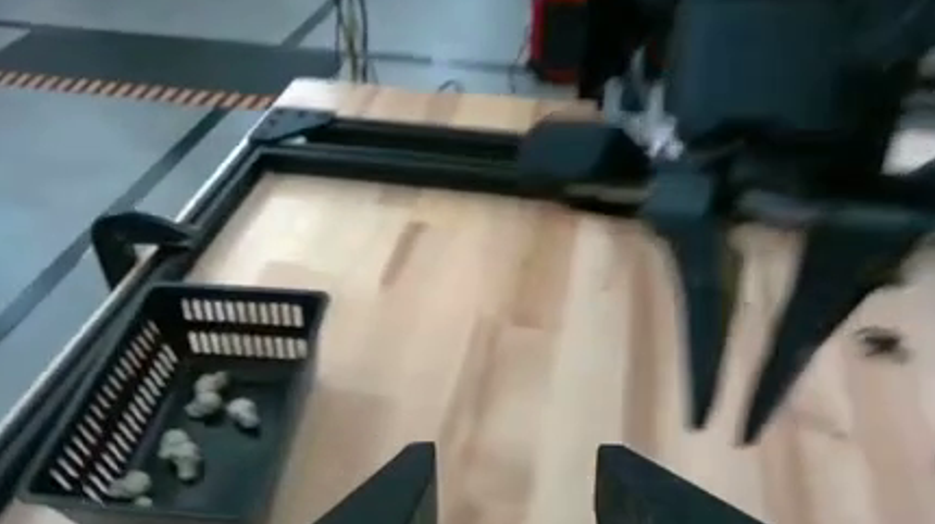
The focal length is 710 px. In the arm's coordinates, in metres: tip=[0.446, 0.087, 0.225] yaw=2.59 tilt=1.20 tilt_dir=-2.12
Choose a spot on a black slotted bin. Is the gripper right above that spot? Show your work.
Black slotted bin: at (190, 425)
Where the gripper would land: below the image
Gap right in the image ≈ -0.165 m
Gap up in the image ≈ 0.207 m
Image right, in the arm's axes = (cos(yaw), sin(yaw)) = (cos(2.59), sin(2.59)) = (-0.852, 0.524)
Image up, in the arm's axes = (-sin(yaw), cos(yaw)) = (-0.524, -0.852)
Move = gap right × image right + gap up × image up = -0.165 × (-0.852, 0.524) + 0.207 × (-0.524, -0.852) = (0.032, -0.263) m
Goal = tip + move = (0.446, 0.087) + (0.032, -0.263) = (0.478, -0.176) m
Length of the move = √(0.032² + (-0.263)²) = 0.265 m
Lined up (within 0.02 m)? 0.265 ≥ 0.02, so no
